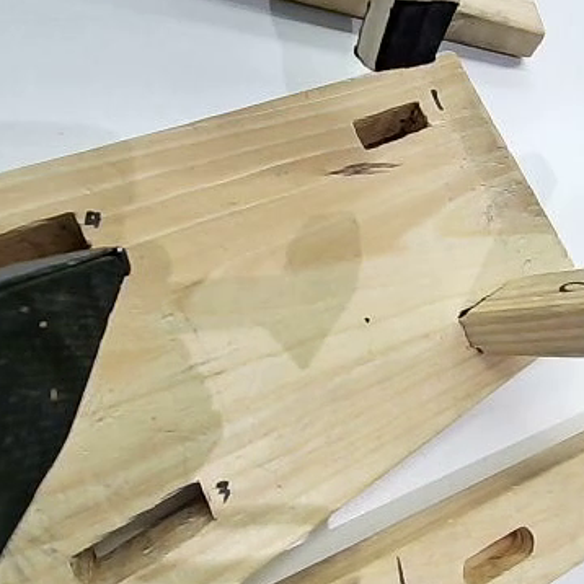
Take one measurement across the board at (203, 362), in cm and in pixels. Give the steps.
Physical span ~ 13.9 cm
Edge pixels: (142, 137), (259, 567)
Apparent span = sqrt((259 - 142)**2 + (567 - 137)**2) = 446 px
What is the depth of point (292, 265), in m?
0.170
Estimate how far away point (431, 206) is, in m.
0.199
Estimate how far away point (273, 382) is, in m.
0.158
